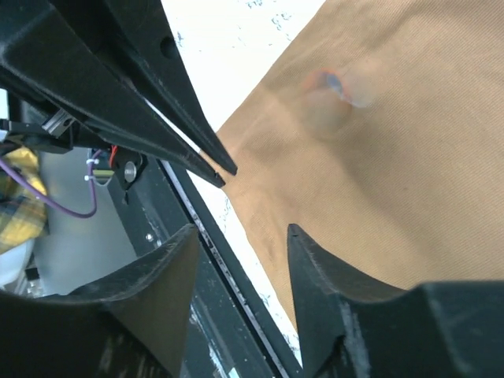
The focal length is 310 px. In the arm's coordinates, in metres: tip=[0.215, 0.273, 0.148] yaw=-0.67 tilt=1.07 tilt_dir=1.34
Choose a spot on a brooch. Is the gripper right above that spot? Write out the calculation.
Brooch: at (330, 94)
Where the gripper would land: (345, 219)
Error right in the picture ≈ -0.007 m
Error up in the picture ≈ 0.103 m
Picture right, in the arm's axes = (cos(yaw), sin(yaw)) = (cos(-0.67), sin(-0.67)) = (0.784, -0.621)
Picture up, in the arm's axes = (-sin(yaw), cos(yaw)) = (0.621, 0.784)
Move = error right × picture right + error up × picture up = -0.007 × (0.784, -0.621) + 0.103 × (0.621, 0.784) = (0.058, 0.085) m
New position = tip + move = (0.215, 0.273) + (0.058, 0.085) = (0.273, 0.358) m
Length of the move = √(0.058² + 0.085²) = 0.103 m
Lined up (within 0.02 m)? 0.103 ≥ 0.02, so no
